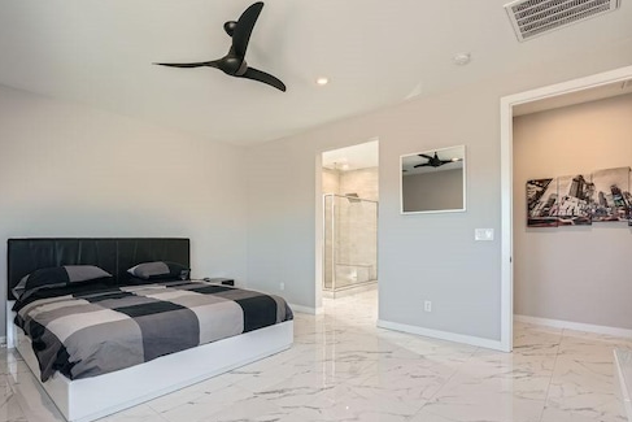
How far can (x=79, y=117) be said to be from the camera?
381 cm

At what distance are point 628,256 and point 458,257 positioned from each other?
1.85m

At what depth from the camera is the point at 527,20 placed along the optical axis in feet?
8.72

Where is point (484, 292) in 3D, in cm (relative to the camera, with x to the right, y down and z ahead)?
(159, 80, 347)

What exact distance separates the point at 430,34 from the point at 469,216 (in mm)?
1736

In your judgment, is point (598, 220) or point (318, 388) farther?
point (598, 220)

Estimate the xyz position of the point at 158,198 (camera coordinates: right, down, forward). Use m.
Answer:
(-2.13, -0.16, 4.54)

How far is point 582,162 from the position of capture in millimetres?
4292

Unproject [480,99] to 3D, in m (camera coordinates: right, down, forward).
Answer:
(1.56, -1.05, 3.62)

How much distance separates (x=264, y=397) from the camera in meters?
2.26

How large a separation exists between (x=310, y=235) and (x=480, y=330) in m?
2.35

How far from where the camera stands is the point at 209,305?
2.67 meters

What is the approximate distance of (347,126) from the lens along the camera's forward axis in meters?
4.60

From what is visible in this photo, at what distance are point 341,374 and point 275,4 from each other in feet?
8.78

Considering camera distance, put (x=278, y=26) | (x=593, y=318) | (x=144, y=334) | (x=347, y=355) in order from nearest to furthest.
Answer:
(x=144, y=334), (x=278, y=26), (x=347, y=355), (x=593, y=318)

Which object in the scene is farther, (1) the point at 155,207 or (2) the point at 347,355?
(1) the point at 155,207

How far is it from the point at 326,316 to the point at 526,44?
3.55m

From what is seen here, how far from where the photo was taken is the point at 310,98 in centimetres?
385

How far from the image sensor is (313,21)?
253cm

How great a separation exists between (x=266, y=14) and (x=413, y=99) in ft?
6.84

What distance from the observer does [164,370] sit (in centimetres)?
224

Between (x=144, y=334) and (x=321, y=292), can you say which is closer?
(x=144, y=334)

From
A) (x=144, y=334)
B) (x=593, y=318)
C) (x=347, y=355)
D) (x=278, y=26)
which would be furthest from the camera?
(x=593, y=318)
